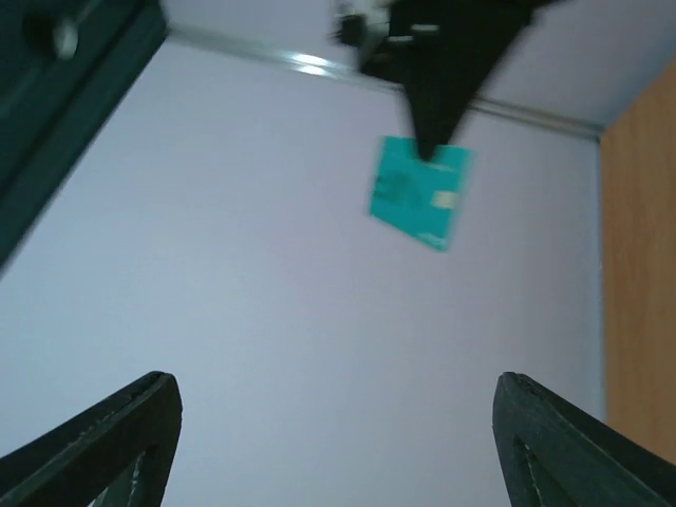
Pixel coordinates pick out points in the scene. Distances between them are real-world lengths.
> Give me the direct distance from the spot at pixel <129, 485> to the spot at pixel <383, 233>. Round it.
around 65 centimetres
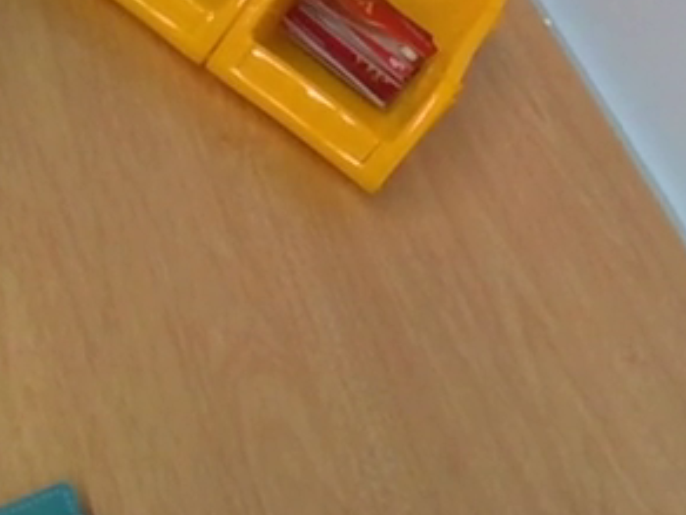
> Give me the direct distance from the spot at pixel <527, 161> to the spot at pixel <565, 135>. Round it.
around 6 centimetres
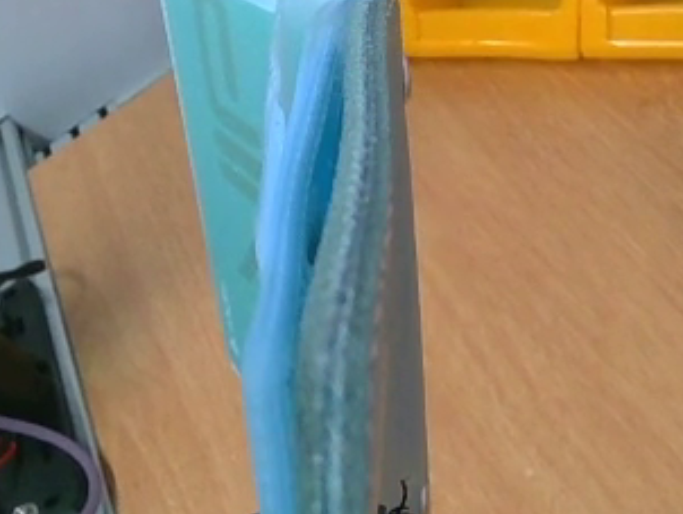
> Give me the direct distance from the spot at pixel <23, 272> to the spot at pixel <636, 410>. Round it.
around 42 centimetres
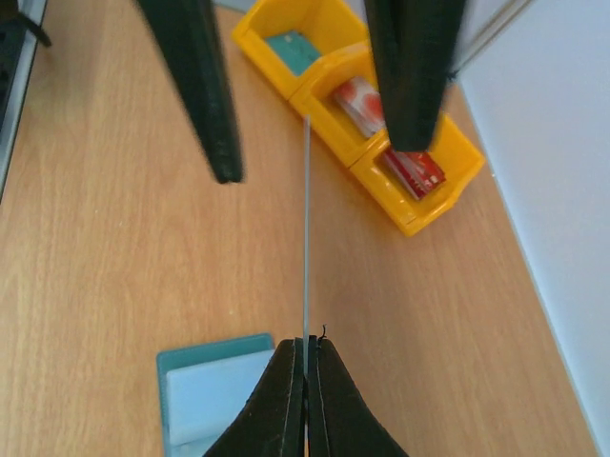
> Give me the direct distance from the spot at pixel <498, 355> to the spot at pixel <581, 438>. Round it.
around 16 centimetres
